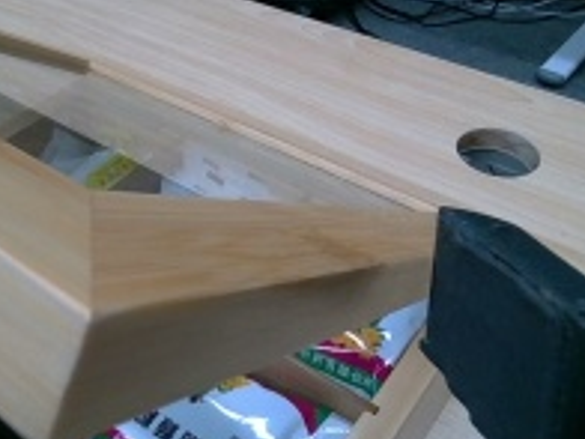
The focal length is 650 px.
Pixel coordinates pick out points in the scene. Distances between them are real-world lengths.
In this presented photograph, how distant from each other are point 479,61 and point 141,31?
136.8cm

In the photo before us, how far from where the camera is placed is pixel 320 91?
45.6 centimetres

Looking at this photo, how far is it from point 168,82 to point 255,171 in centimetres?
20.3

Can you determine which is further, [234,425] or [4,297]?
[234,425]

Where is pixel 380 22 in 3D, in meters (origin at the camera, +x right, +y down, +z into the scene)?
(0.241, -0.555, 1.857)

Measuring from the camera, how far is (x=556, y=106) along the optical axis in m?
0.452

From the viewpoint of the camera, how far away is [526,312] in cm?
7.9

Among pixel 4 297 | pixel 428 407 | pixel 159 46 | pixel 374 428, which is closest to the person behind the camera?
pixel 4 297

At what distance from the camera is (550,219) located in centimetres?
37.4

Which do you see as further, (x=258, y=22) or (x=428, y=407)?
(x=258, y=22)

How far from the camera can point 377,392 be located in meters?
0.212

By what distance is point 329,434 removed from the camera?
0.663 feet

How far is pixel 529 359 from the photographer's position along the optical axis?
78 millimetres

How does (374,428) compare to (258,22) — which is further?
(258,22)

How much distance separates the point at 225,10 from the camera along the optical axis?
541mm

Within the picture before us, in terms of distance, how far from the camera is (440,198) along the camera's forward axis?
1.252 ft

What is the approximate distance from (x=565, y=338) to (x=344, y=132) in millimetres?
357

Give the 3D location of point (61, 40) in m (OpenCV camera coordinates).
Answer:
(-0.186, -0.144, 0.498)

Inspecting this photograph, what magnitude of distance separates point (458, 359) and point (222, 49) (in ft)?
1.422

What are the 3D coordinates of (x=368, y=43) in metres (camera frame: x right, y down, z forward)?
(0.056, -0.135, 0.504)

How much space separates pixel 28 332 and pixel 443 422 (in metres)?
0.254

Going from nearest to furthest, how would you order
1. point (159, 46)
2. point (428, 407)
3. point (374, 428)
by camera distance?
point (374, 428), point (428, 407), point (159, 46)
